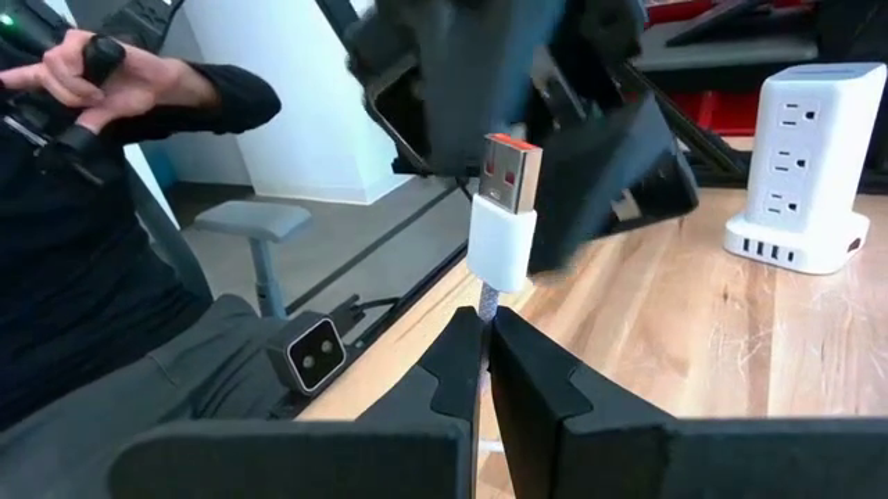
**Drawing a vertical line through the white USB charger located at (797, 230), how many of the white USB plug located at (504, 215) and the white USB charger located at (797, 230) lie strictly to its right in the picture: none or one?**
None.

**If the white USB charger located at (797, 230) stays put and the white USB plug located at (504, 215) is nudged so they touch, which way is the white USB plug located at (504, 215) nudged, right or left, as the camera sees it?**
Right.

**Suppose the lens is sharp at the distance of the white USB charger located at (797, 230). Is the white USB plug located at (504, 215) blurry from being in front of the focus or behind the focus?**
In front of the focus.

